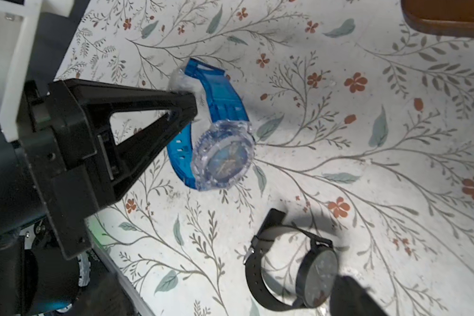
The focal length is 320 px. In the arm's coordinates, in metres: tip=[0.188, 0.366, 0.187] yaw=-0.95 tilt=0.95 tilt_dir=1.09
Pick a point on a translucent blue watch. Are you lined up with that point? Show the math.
Translucent blue watch: at (223, 153)
Spot straight below the gripper: (356, 260)
Gap right in the picture ≈ -0.031 m
Gap up in the picture ≈ 0.052 m
Picture right, in the arm's axes = (cos(yaw), sin(yaw)) = (cos(-0.95), sin(-0.95)) = (0.582, -0.813)
Picture up, in the arm's axes = (-sin(yaw), cos(yaw)) = (0.813, 0.582)
Move = gap right × picture right + gap up × picture up = -0.031 × (0.582, -0.813) + 0.052 × (0.813, 0.582) = (0.024, 0.055) m
Goal = tip + move = (0.188, 0.366) + (0.024, 0.055) = (0.212, 0.421) m
Distance to move = √(0.024² + 0.055²) = 0.060 m
Lined up (within 0.02 m)? 0.060 ≥ 0.02, so no
